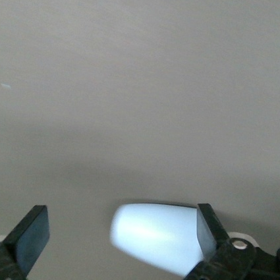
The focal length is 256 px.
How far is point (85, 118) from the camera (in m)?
0.37
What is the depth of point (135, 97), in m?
0.34
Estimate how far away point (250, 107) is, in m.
0.31
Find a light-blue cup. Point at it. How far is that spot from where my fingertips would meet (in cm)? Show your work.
Where the fingertips would meet: pixel (123, 221), depth ≈ 16.4 cm
Light-blue cup: pixel (157, 237), depth ≈ 29.0 cm
Ahead = object depth − fingertip depth = 29.0 − 16.4 = 12.6 cm
Right of the fingertips ≈ 3.0 cm
Down from the fingertips ≈ 6.6 cm
Total distance = √(ahead² + right² + down²) = √(12.6² + 3.0² + 6.6²) = 14.5 cm
